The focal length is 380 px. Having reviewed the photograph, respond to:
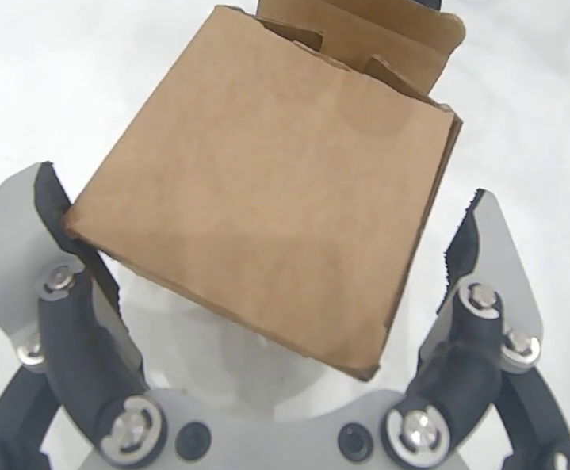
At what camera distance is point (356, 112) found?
0.106m

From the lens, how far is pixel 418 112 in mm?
109

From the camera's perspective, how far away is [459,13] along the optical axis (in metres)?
0.230

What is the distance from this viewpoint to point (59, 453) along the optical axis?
0.143 meters

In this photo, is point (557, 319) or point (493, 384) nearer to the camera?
point (493, 384)

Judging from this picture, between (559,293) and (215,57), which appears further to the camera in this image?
(559,293)

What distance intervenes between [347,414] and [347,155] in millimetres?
63

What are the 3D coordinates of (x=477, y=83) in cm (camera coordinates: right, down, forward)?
(11.7, -9.0, 21.7)

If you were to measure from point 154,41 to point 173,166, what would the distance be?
5.40 inches

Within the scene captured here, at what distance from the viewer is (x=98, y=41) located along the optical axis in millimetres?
187

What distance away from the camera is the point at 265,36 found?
10.8 cm

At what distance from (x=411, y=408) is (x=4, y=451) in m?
0.071

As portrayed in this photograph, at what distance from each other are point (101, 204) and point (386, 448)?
0.077 metres

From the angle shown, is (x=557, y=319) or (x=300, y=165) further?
(x=557, y=319)

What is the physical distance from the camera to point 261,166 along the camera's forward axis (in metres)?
0.098

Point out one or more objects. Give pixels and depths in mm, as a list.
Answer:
- carton (270, 194): 97 mm

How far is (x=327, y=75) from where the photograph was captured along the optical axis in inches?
4.24

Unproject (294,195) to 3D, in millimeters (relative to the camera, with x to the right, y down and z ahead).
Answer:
(2, -10, 98)
